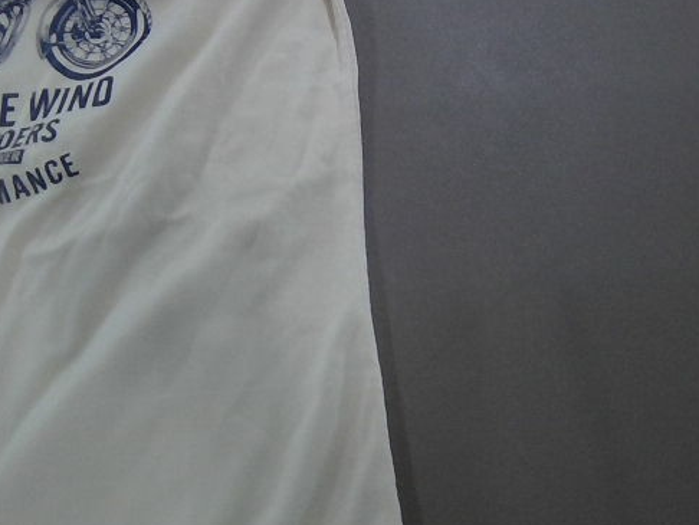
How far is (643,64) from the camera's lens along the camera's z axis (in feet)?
0.925

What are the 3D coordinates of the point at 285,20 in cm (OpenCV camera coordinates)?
(-2.9, -11.0, 29.9)

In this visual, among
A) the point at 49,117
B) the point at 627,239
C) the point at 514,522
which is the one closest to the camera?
the point at 514,522

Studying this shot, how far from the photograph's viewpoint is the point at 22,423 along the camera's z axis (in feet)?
0.800

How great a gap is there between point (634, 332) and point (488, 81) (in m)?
0.120

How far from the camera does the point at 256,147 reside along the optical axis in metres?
0.281

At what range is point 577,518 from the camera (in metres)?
0.230

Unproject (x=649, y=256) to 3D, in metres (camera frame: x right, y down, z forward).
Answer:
(0.116, -0.002, 0.256)

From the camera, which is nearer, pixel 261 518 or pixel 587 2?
pixel 261 518

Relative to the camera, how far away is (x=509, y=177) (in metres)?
0.270

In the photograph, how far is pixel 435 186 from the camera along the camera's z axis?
0.888 ft

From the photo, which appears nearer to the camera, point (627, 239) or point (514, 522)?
point (514, 522)

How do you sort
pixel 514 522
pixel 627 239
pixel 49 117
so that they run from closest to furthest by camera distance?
pixel 514 522, pixel 627 239, pixel 49 117

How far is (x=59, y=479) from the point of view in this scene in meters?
0.239

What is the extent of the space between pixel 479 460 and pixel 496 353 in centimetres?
3.9

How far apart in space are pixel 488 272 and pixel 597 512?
0.092m

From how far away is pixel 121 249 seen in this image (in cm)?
26.2

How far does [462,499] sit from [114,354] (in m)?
0.136

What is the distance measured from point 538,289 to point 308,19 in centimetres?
15.8

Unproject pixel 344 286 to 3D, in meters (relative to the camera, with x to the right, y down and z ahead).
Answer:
(-0.002, 0.009, 0.258)

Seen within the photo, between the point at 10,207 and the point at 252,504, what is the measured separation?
0.152m

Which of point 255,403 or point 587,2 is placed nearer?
point 255,403

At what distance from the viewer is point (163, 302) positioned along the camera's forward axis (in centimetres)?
25.5
